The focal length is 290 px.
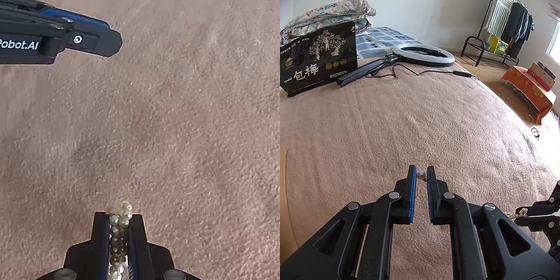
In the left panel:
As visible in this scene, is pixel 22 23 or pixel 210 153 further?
pixel 210 153

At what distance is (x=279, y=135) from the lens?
0.21 metres

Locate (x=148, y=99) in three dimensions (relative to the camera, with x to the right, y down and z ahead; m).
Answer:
(0.007, -0.033, 0.227)

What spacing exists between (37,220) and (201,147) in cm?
12.7

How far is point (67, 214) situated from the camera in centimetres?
18.0

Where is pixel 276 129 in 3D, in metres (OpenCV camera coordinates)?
(0.110, -0.009, 0.212)

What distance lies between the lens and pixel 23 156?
7.95 inches

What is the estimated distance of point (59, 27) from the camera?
0.397 feet

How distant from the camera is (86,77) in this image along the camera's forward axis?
24.1 centimetres

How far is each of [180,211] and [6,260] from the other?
0.397ft

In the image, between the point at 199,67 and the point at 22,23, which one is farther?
the point at 199,67

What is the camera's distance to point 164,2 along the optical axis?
305mm

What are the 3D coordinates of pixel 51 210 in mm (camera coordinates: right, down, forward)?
(-59, 48, 181)

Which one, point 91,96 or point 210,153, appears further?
point 91,96

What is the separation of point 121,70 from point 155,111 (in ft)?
0.18

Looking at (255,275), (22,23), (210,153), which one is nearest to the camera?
(22,23)

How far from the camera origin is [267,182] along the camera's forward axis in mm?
190

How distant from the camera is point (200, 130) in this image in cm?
21.1

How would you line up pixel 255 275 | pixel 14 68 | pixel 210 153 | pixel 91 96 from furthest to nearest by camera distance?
pixel 14 68, pixel 91 96, pixel 210 153, pixel 255 275

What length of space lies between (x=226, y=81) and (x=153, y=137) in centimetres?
8.8

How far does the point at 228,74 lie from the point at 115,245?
191mm

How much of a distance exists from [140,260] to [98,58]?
0.686ft

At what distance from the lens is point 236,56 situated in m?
0.26
